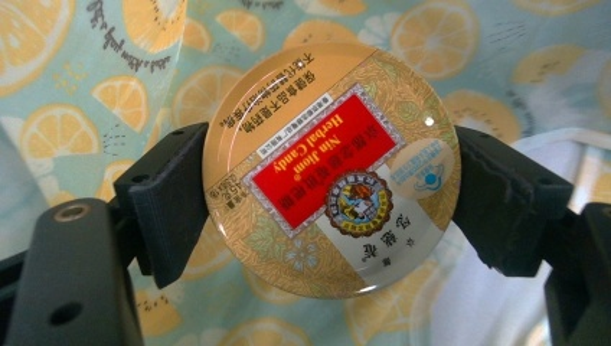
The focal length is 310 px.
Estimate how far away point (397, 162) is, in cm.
7.8
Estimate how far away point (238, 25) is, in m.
0.186
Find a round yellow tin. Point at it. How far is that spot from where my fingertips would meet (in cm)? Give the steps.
Where the fingertips would meet: pixel (319, 159), depth ≈ 10.8 cm
Round yellow tin: pixel (332, 157), depth ≈ 7.8 cm
Forward = object depth - fingertip depth = 7.8 - 10.8 = -3.0 cm
Right of the fingertips ≈ 0.2 cm
Down from the fingertips ≈ 0.1 cm
Total distance = sqrt(forward^2 + right^2 + down^2) = sqrt((-3.0)^2 + 0.2^2 + 0.1^2) = 3.0 cm
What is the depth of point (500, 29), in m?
0.177
